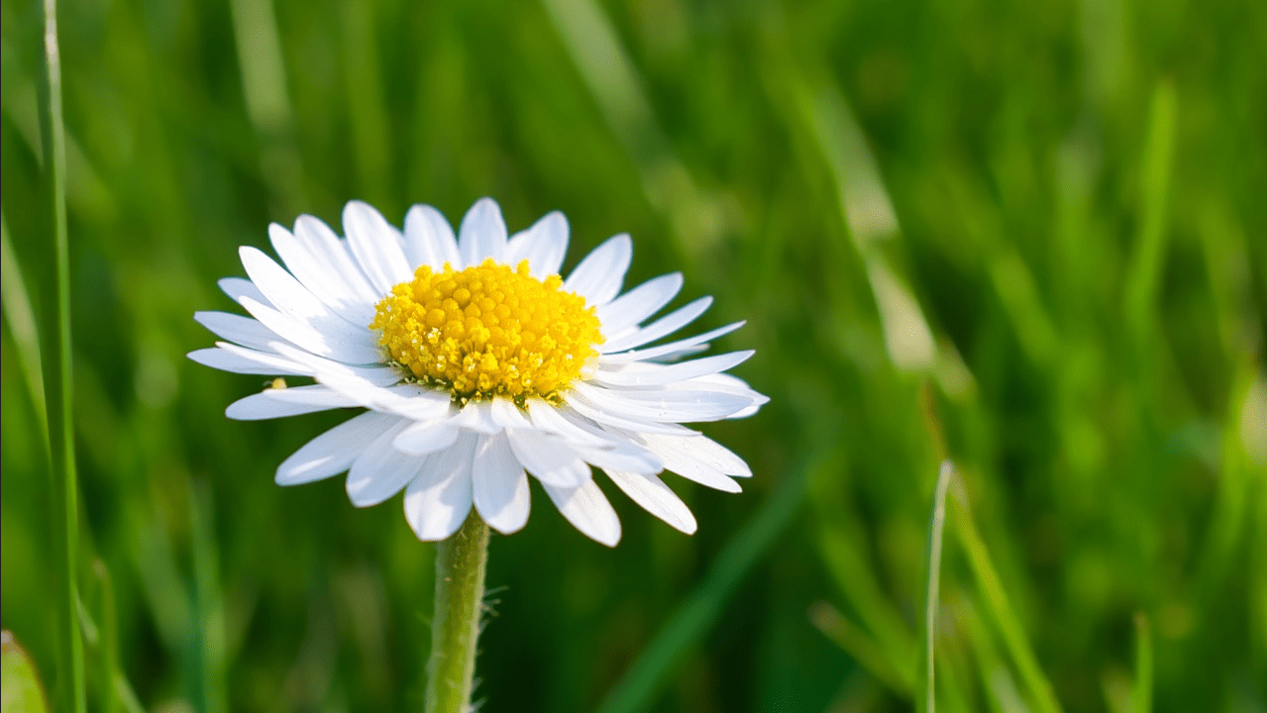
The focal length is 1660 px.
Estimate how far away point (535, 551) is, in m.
0.095
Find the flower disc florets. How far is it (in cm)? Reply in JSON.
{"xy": [489, 331], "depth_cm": 6.6}
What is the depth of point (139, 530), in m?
0.085
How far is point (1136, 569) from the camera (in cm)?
8.8
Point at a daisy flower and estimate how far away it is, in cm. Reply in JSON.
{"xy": [477, 370], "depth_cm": 6.5}
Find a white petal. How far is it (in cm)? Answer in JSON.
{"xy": [664, 403], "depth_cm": 6.5}
